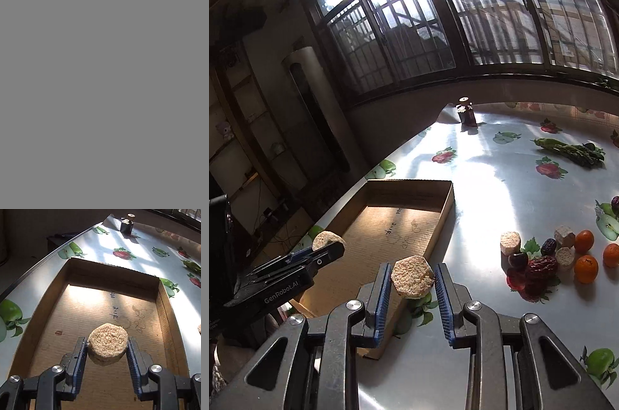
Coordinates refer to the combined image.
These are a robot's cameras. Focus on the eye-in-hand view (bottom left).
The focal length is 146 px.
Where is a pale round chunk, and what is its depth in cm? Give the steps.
Pixel: (107, 347)
Opposite edges: (88, 339), (126, 349)
Size in the image = √((126 − 88)² + (349 − 339)²) = 39 px
True size ≈ 3.0 cm
Distance from the camera = focal length × true size ÷ size in the image = 146 × 3.0 ÷ 39 = 11.2 cm
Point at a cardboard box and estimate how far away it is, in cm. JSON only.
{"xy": [107, 380], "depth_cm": 16.6}
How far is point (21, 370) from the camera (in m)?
0.135
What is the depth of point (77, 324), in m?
0.220
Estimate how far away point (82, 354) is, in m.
0.097
